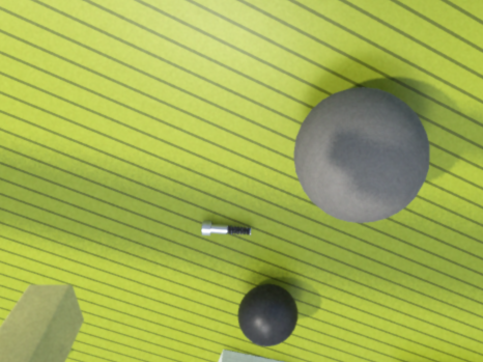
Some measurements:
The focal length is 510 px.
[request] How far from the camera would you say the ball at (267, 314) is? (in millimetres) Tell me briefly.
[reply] Its depth is about 316 mm.
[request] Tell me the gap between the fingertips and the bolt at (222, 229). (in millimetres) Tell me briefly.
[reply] Around 200 mm, I'd say.
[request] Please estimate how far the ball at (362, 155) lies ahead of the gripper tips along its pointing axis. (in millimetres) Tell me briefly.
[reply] Approx. 107 mm.
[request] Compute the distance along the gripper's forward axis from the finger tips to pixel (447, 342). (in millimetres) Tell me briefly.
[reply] About 170 mm along the axis.
